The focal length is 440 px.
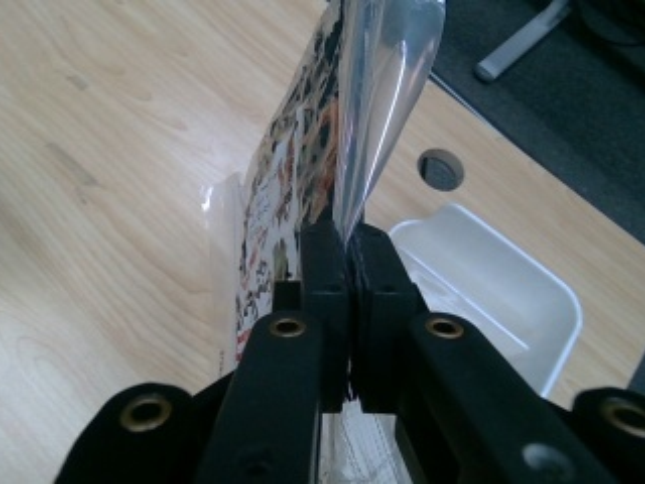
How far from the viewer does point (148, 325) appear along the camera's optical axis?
0.344m

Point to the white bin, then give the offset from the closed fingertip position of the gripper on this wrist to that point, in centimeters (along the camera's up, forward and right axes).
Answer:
(490, 293), offset (-3.2, 24.1, 13.0)

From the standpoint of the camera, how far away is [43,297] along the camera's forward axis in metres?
0.338

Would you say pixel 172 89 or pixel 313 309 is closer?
pixel 313 309

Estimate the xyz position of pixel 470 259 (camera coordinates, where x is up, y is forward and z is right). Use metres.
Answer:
(-0.013, 0.348, 0.115)

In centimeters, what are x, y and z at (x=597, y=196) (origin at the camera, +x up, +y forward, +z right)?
(11.6, 115.4, 70.6)

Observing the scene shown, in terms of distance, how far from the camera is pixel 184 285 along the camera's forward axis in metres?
0.360

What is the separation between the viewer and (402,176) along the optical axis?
16.98 inches

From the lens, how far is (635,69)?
1.339 meters

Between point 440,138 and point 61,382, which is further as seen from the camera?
point 440,138

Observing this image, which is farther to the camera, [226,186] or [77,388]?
[226,186]

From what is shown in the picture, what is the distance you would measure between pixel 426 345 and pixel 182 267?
0.324 m

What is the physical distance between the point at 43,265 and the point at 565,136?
4.162ft

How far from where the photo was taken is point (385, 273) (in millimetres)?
87

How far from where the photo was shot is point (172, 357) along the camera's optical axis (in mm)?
339

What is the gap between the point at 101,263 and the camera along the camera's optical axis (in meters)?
0.355

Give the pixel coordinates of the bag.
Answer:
(319, 172)

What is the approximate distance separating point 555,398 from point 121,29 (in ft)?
1.761

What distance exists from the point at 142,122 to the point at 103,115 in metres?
0.036
